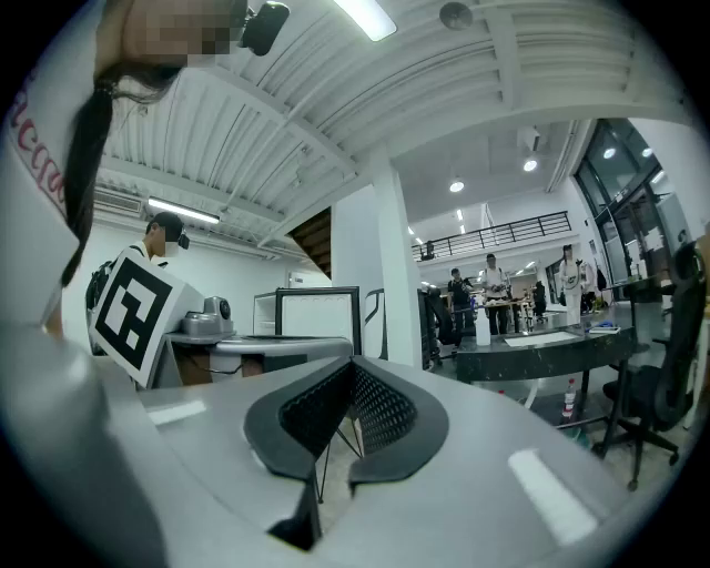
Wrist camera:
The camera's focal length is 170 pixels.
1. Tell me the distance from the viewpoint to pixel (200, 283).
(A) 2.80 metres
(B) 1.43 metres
(A)
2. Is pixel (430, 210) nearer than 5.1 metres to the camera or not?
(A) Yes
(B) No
(B)
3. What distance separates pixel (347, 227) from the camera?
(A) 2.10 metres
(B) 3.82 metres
(A)
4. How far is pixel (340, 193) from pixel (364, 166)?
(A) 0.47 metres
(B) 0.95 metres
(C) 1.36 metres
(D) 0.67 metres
(A)
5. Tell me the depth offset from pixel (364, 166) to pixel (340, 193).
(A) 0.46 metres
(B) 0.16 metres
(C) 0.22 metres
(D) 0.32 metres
(D)
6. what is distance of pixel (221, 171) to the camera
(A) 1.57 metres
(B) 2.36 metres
(A)
